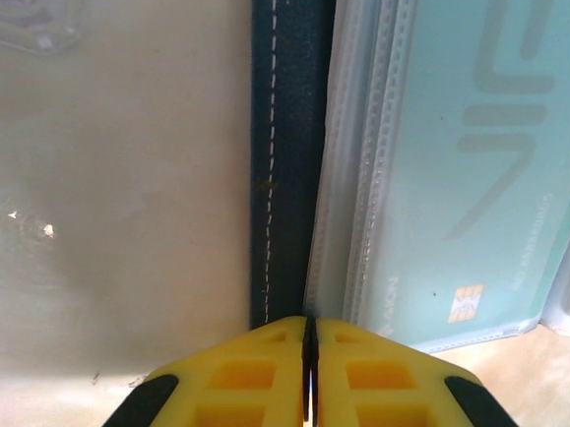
claw tip to the teal credit card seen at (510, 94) distance: 6.8 centimeters
